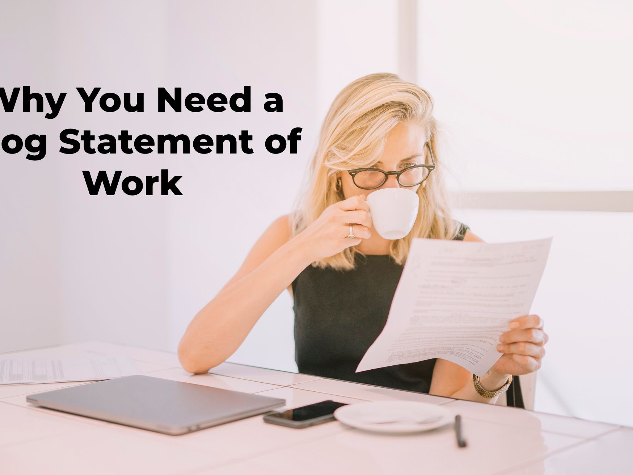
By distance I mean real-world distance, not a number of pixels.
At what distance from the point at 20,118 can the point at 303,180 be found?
1.81 meters

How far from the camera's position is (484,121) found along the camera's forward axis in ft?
8.45

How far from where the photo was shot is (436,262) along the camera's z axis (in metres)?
0.83

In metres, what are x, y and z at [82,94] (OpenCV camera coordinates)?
(-1.16, -0.71, 3.10)

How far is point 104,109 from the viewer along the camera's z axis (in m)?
3.13

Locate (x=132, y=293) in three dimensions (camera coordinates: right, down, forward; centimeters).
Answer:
(-93, 28, 317)

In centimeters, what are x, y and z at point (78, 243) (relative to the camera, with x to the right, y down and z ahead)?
(-118, 3, 309)

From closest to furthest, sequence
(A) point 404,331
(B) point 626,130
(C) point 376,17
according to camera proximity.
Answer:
(A) point 404,331 → (B) point 626,130 → (C) point 376,17

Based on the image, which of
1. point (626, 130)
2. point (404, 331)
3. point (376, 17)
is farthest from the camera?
point (376, 17)

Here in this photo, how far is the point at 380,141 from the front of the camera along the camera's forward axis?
1.38 meters

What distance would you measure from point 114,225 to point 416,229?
6.60 ft

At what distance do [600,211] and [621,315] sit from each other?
38 cm

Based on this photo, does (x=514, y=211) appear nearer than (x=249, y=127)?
Yes

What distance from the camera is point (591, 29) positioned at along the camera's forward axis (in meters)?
2.33

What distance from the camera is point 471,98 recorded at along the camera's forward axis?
260 cm

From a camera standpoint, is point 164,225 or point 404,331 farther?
point 164,225

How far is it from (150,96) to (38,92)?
0.52m

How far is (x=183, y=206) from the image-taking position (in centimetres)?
317

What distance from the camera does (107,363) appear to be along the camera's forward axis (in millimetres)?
1201

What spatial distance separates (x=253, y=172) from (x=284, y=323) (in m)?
0.73

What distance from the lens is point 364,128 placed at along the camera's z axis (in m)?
1.42

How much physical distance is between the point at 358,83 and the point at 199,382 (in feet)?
2.67

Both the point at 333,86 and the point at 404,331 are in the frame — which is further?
the point at 333,86
